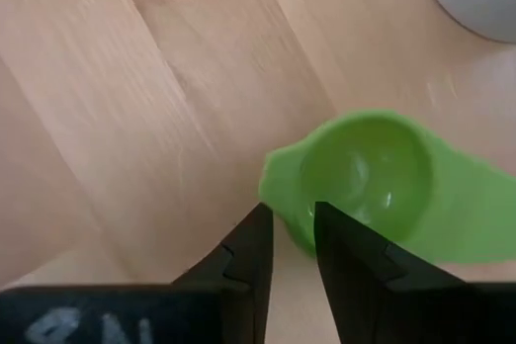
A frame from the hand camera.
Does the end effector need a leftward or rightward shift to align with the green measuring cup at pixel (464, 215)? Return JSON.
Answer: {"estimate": "right"}
